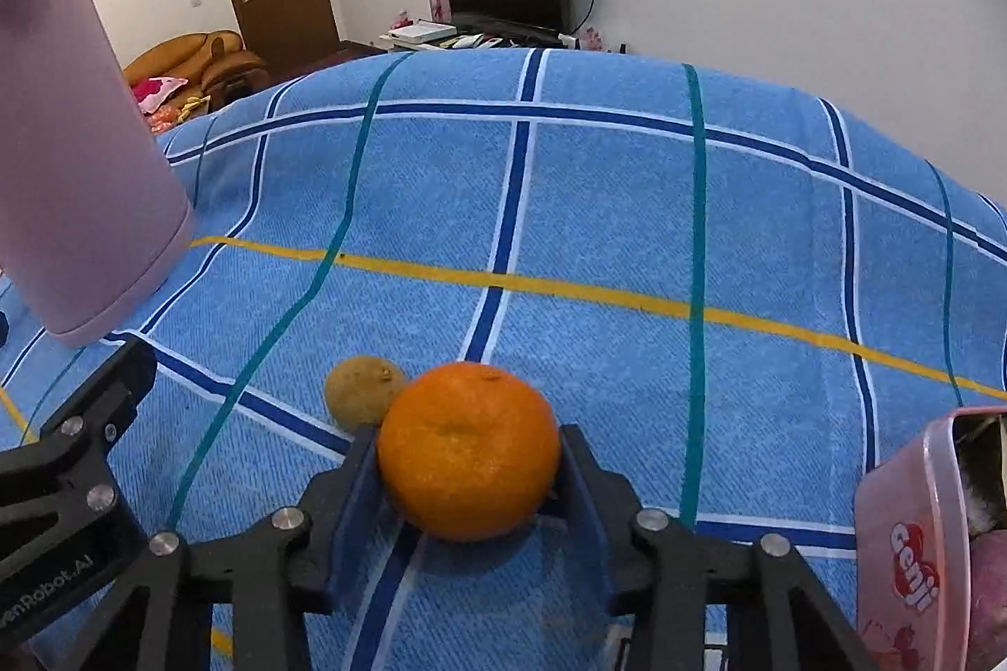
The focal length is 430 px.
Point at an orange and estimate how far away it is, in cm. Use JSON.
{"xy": [470, 450], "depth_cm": 9.3}
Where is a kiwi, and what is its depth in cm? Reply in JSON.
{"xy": [363, 399], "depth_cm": 12.3}
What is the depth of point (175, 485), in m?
0.121
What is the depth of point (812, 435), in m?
0.110
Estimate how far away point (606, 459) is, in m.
0.120
